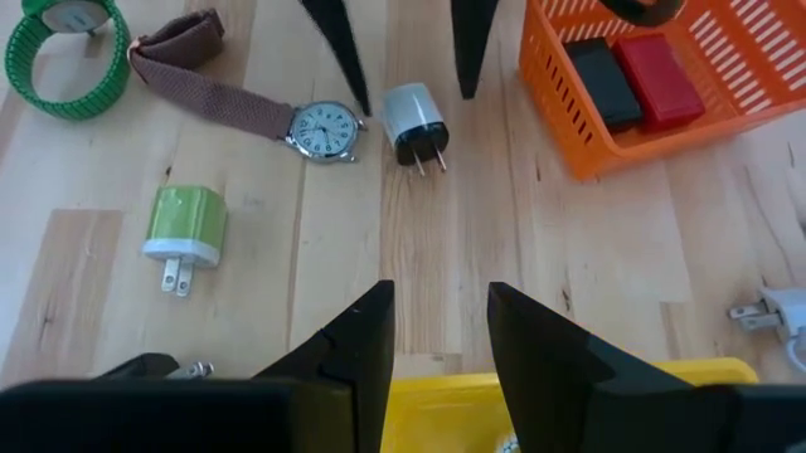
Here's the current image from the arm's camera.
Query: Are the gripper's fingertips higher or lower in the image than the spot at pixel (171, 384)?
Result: Higher
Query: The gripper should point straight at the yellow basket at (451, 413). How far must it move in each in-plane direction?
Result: 0.5 inches to the right / 3.9 inches down
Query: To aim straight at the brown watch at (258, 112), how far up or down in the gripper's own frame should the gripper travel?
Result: 1.4 inches up
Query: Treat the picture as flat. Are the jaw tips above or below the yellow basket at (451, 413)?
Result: Above
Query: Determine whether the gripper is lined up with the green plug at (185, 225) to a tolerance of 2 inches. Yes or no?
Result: No
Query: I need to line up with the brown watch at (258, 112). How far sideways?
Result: 3.8 inches to the left
